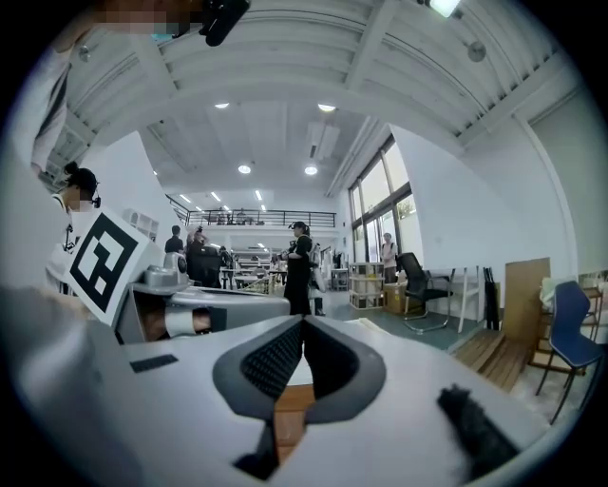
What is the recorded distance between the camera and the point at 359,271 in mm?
2542

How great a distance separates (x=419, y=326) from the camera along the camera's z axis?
1.395 meters

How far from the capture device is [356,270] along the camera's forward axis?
2607 millimetres

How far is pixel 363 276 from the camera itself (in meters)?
2.530

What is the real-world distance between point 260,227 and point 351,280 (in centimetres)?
455.8

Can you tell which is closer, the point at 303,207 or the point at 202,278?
the point at 202,278

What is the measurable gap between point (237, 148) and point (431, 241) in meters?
6.788

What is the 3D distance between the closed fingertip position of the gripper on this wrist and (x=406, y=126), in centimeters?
215.8

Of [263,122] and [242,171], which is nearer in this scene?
[263,122]

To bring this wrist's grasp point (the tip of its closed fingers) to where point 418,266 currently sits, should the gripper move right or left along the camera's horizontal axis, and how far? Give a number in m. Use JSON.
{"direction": "right", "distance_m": 1.287}

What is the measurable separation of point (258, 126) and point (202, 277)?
492.4 centimetres

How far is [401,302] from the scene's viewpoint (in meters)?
1.962

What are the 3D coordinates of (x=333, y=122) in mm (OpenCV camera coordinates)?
(840, -3924, 3682)

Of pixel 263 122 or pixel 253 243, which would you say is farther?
pixel 253 243

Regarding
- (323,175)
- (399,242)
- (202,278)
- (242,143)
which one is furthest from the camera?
(323,175)

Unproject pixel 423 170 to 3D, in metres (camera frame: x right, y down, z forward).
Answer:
(2.215, -1.433, 2.109)

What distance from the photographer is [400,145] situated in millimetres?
2565

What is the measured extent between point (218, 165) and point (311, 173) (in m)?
4.226

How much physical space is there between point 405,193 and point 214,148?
684.8 cm

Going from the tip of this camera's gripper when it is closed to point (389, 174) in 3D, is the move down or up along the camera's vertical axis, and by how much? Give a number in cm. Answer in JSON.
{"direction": "up", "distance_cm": 206.2}

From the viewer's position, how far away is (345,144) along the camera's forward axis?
4.528 meters

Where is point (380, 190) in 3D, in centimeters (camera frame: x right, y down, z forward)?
(224.6, -168.8, 396.9)

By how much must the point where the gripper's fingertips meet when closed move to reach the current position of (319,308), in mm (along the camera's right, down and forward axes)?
(67, 258, 561)

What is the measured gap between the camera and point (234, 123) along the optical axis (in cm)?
361.1

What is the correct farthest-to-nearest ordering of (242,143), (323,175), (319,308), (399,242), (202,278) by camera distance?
(323,175) > (242,143) > (399,242) > (202,278) > (319,308)

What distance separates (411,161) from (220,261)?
13.696 feet

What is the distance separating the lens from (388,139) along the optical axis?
129.08 inches
